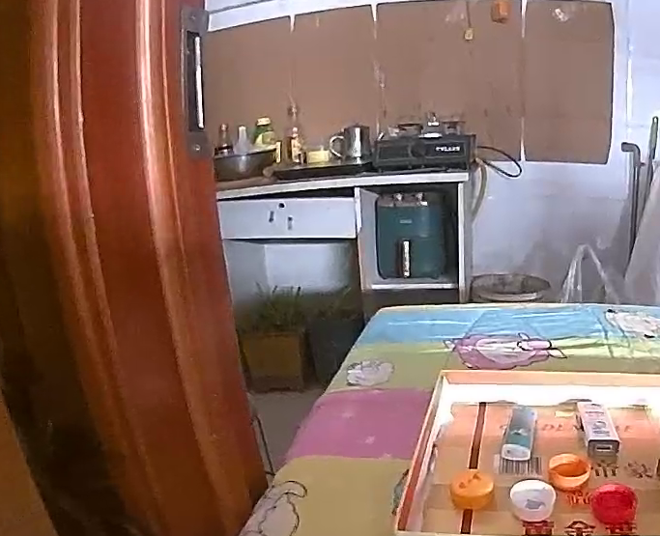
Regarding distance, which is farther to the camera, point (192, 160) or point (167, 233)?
point (192, 160)

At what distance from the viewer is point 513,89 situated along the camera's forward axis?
2127 mm

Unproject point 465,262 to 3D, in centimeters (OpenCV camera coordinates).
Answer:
(43.6, -2.2, 190.7)

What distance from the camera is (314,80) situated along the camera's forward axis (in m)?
2.337

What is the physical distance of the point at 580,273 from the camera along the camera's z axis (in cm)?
142.1

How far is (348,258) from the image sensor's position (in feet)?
7.173

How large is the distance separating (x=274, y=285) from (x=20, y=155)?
6.724 feet

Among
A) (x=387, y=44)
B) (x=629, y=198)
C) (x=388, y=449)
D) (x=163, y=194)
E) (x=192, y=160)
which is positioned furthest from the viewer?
(x=387, y=44)

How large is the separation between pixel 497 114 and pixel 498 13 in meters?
0.413

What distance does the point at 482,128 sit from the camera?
86.09 inches

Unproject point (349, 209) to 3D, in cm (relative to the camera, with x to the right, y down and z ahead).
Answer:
(5.6, -18.6, 188.4)

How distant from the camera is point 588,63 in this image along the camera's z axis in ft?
6.640

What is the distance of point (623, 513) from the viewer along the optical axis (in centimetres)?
31.9

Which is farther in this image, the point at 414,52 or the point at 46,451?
the point at 414,52

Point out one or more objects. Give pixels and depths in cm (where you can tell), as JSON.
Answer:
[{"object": "orange ring", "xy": [567, 469]}, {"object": "kitchen counter", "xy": [343, 183], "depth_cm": 183.4}]

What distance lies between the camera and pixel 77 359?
29.6 centimetres

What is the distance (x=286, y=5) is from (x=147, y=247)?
2.251m

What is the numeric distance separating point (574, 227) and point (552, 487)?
1935 millimetres
